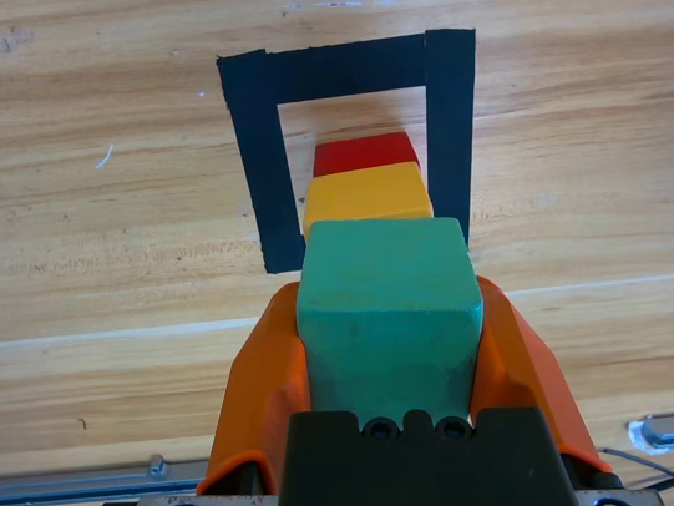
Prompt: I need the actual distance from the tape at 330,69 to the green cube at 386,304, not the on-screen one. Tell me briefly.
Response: Just about 127 mm.

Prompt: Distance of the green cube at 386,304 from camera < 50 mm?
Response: No

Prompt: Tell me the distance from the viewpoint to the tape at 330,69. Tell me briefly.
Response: Approximately 200 mm.

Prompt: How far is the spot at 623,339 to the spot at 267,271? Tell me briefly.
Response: Roughly 207 mm in a straight line.

